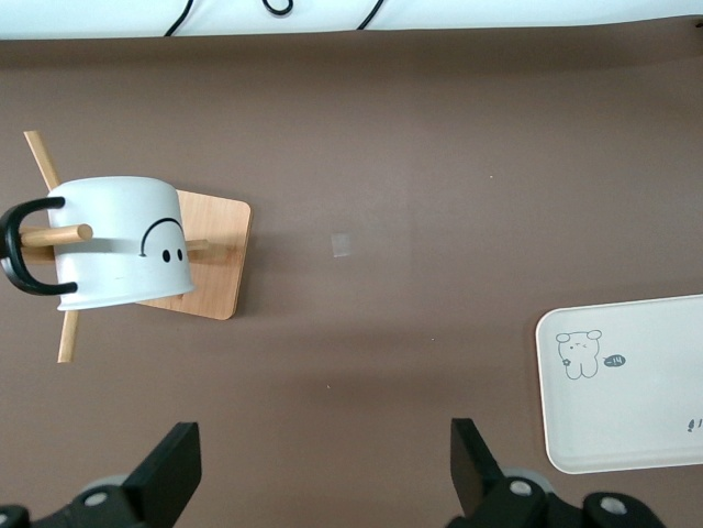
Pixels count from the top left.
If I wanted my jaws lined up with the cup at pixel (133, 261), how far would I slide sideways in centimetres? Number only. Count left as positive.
14.3
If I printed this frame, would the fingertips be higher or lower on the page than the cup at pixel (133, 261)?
lower
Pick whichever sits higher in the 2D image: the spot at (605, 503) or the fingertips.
the fingertips
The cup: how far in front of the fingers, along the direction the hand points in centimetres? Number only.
13.4
